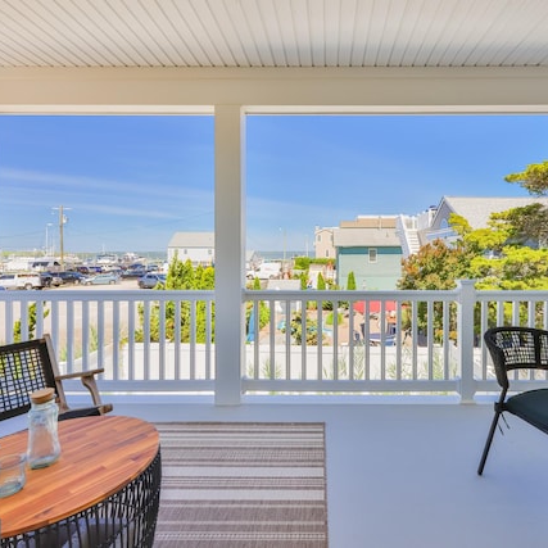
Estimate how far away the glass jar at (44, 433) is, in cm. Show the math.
Edges: (44, 388), (44, 468)
Physical size ~ 25.4 cm
Apparent size = 468 - 388 = 80 px
Focal length ~ 370 px
Distance from the camera = focal length * physical size / apparent size = 370 * 25.4 / 80 = 117.5 cm
